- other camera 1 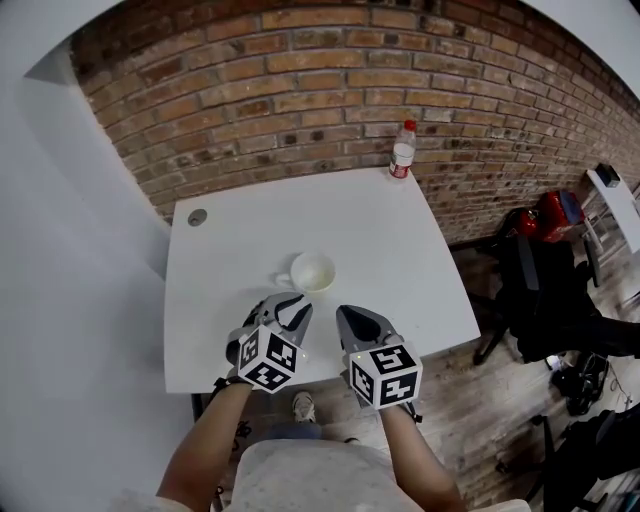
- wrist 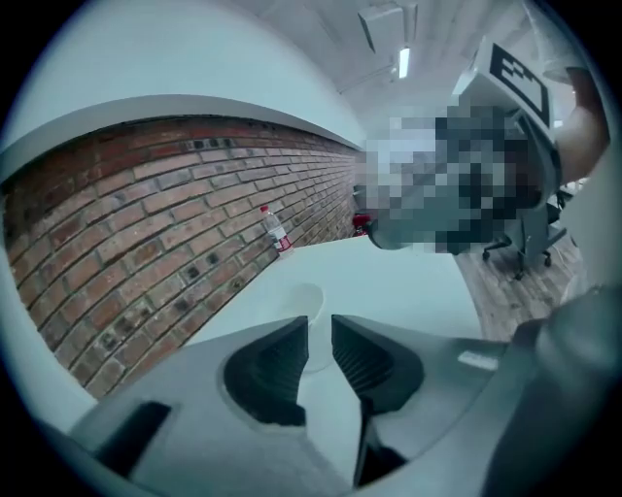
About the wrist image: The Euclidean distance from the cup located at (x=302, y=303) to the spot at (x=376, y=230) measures 15.1 centimeters.
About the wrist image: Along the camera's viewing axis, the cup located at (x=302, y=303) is 20.7 centimeters out.
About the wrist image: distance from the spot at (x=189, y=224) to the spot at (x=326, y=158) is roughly 127.0 centimeters
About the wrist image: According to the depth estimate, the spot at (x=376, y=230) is 11.0 centimeters from the camera.
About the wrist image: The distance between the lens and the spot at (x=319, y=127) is 95.5 centimeters.
